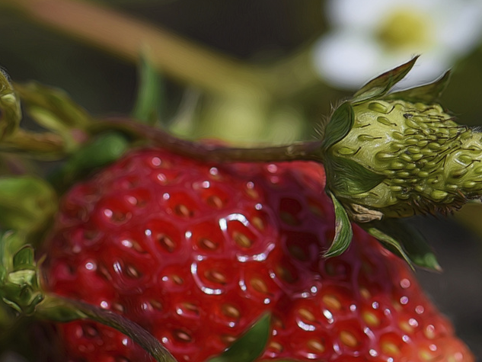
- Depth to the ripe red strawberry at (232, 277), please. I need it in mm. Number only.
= 80
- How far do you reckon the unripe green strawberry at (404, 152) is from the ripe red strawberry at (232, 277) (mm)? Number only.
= 19
